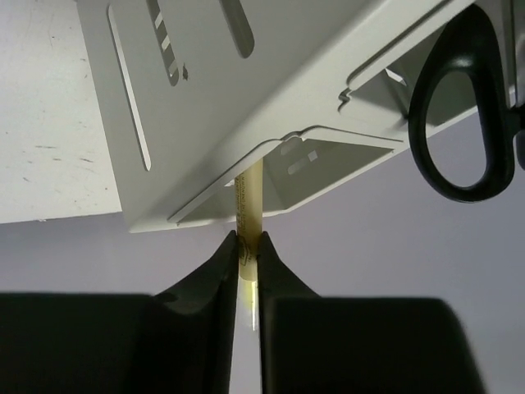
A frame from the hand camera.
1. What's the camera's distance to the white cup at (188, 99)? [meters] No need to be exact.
0.10 m
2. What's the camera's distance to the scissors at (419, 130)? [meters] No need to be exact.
0.11 m
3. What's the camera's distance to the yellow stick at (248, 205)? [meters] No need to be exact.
0.13 m
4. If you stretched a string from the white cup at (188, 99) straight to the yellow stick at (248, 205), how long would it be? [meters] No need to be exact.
0.05 m
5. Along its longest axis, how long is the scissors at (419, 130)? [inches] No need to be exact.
2 in
